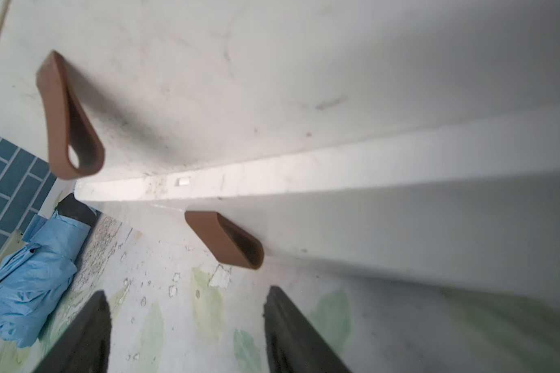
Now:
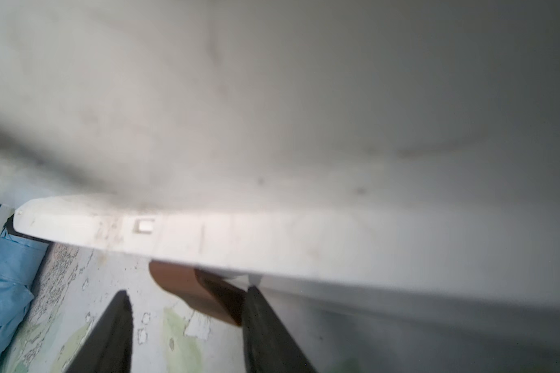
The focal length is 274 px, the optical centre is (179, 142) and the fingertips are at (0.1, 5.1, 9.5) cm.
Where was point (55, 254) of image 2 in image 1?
[96, 236]
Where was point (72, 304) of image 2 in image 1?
[111, 273]
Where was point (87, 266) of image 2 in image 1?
[126, 242]
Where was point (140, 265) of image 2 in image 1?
[172, 237]
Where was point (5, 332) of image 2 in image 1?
[53, 296]
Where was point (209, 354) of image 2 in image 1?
[229, 298]
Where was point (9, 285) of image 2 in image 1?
[58, 257]
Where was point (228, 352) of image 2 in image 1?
[244, 294]
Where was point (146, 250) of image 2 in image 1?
[183, 195]
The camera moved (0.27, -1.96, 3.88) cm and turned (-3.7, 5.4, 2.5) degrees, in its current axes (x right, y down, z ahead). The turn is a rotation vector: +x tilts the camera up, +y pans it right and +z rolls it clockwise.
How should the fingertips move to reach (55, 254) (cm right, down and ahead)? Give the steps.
In image 1: (96, 236)
Lens distortion: small
Corrected for the turn = (96, 236) rotated by (3.7, -5.4, -2.5) degrees = (73, 223)
Shift in y = 223 - 254 = -31 px
Pixels from centre = 223 - 142 = 81 px
Depth = (focal length * move down - pixels from centre * move ahead) / shift = (274 * (-1.96) - 81 * 3.88) / (-31) = (-537.04 - 314.28) / (-31) = -851.32 / (-31) = 27.5 cm
Right of the camera ≈ -12.5 cm
Down from the camera ≈ 10.5 cm
From the fingertips = (right, down, depth) - fingertips = (-12.5, 10.5, 27.5) - (0.1, 5.1, 9.5) = (-12.6, 5.4, 18.0) cm
Between the fingers? no
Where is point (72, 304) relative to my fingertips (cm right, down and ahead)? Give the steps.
In image 1: (111, 273)
Lens distortion: small
Corrected for the turn = (111, 273) rotated by (3.7, -5.4, -2.5) degrees = (91, 258)
Shift in y = 258 - 304 = -46 px
Pixels from centre = 258 - 142 = 116 px
Depth = (focal length * move down - pixels from centre * move ahead) / shift = (274 * (-1.96) - 116 * 3.88) / (-46) = (-537.04 - 450.08) / (-46) = -987.12 / (-46) = 21.5 cm
Right of the camera ≈ -8.4 cm
Down from the camera ≈ 11.9 cm
From the fingertips = (right, down, depth) - fingertips = (-8.4, 11.9, 21.5) - (0.1, 5.1, 9.5) = (-8.5, 6.8, 12.0) cm
Between the fingers? no
